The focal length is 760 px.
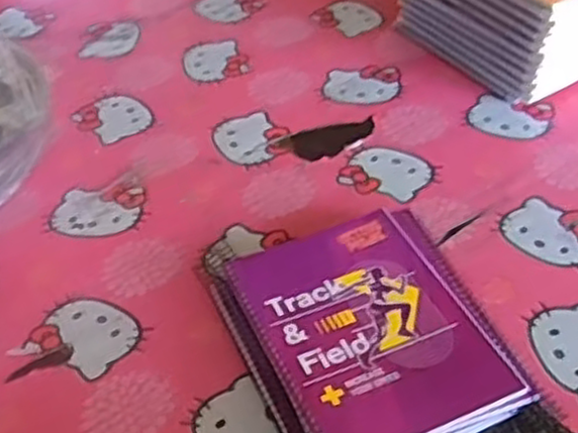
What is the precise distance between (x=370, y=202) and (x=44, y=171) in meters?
0.318

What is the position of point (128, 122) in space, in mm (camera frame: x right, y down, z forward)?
(-168, -97, 801)

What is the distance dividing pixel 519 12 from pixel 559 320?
1.011 ft

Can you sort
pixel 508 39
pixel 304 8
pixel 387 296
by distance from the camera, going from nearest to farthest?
pixel 387 296 → pixel 508 39 → pixel 304 8

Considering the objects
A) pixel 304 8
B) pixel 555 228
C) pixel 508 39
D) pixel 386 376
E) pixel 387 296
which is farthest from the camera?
pixel 304 8

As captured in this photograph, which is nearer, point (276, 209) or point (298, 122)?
point (276, 209)

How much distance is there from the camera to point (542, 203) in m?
0.697

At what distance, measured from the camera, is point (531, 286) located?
61.7 cm

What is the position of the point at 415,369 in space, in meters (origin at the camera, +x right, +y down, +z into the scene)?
(0.088, 0.106, 0.520)

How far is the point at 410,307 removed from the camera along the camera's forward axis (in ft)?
1.839

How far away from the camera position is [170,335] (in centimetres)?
59.0

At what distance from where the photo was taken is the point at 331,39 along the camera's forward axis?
2.988 ft

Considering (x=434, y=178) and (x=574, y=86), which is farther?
(x=574, y=86)

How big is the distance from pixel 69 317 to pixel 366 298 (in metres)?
0.240

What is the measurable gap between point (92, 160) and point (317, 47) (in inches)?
11.96

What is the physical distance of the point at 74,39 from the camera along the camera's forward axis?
0.935 m

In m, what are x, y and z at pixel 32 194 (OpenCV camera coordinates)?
(-0.242, -0.020, 0.716)

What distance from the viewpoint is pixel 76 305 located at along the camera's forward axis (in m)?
0.616

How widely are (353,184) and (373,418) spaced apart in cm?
27.8

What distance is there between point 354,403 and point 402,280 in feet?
0.388

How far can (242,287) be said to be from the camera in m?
0.580

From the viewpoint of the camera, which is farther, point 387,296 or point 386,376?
point 387,296

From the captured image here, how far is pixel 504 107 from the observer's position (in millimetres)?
802
